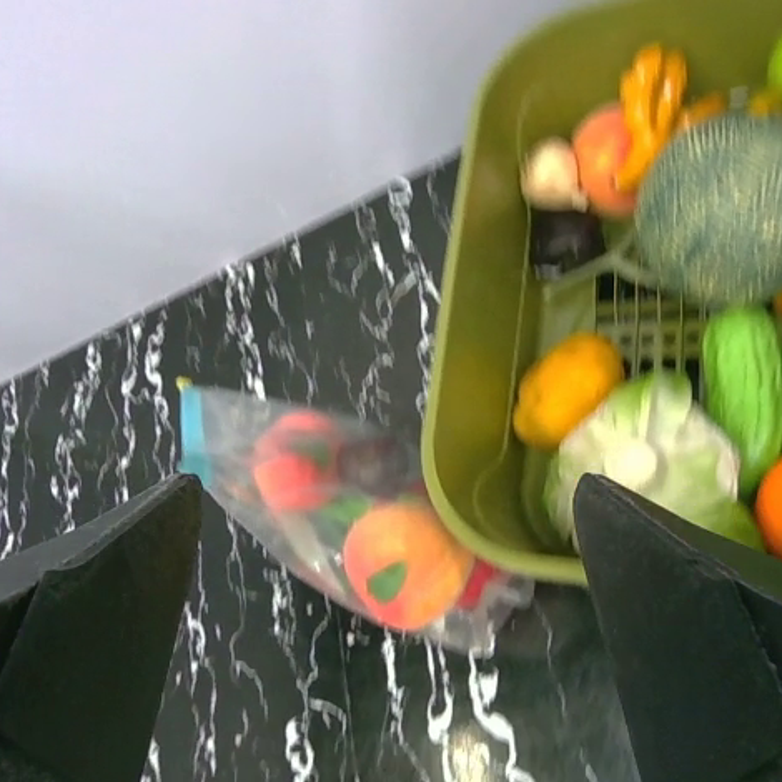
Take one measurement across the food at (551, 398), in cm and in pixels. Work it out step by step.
Physical size: about 9.0 cm
Edges: (517, 433), (609, 342)
Size in pixels = sqrt((609 - 517)^2 + (433 - 342)^2) = 129 px
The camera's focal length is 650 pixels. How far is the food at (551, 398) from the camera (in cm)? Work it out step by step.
Distance = focal length * physical size / size in pixels = 650 * 9.0 / 129 = 45.3 cm
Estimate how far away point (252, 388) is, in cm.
69.0
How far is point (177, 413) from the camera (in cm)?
72.9
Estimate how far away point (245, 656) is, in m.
0.583
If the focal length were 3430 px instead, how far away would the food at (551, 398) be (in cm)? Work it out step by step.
Distance = focal length * physical size / size in pixels = 3430 * 9.0 / 129 = 239.3 cm
